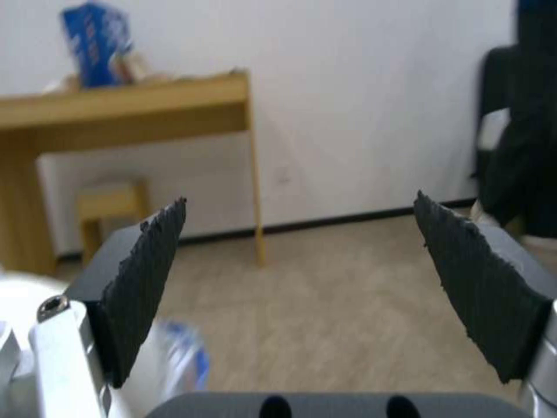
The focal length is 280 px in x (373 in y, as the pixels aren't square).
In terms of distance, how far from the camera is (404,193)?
2.13 meters

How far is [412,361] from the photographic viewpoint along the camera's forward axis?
0.91 m

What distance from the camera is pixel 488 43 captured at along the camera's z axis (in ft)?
6.63

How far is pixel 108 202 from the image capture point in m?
1.71

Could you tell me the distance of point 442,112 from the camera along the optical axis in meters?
2.07

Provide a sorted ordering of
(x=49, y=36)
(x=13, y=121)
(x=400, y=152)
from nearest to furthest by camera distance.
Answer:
(x=13, y=121), (x=49, y=36), (x=400, y=152)

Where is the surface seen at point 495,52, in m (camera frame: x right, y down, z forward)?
(1.505, -0.820, 1.955)

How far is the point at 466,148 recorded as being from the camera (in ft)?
7.00

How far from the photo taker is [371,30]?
190.8 cm

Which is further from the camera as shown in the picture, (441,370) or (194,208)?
(194,208)

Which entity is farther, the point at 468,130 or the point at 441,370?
the point at 468,130

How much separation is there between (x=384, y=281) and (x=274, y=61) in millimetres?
1234

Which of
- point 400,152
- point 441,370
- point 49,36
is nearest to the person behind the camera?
point 441,370

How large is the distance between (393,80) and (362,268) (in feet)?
3.61

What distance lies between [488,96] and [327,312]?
1802mm

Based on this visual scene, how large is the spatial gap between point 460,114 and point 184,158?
6.549ft

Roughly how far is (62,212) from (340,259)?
1.77m

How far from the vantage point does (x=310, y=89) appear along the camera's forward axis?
6.317 feet

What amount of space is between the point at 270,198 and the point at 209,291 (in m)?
0.73

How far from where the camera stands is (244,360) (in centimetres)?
100.1

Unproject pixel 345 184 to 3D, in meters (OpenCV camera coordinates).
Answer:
(0.485, -0.140, 2.067)

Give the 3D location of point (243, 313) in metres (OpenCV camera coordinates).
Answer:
(-0.157, 0.347, 1.268)

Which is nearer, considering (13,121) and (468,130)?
(13,121)
